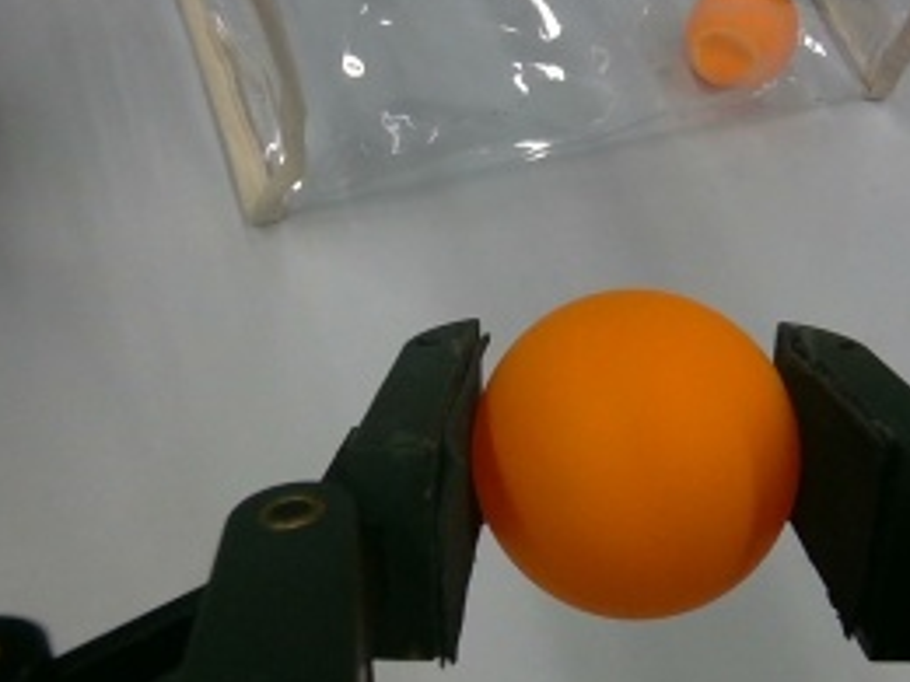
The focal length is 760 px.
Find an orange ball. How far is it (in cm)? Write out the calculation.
Location: (743, 15)
Opposite edges: (687, 31), (796, 31)
Apparent size = 796 − 687 = 109 px
True size ≈ 3.8 cm
Distance from the camera = focal length × true size / apparent size = 760 × 3.8 / 109 = 26.5 cm
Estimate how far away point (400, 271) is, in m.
0.248
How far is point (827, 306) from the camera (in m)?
0.270
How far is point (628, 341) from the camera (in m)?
0.073
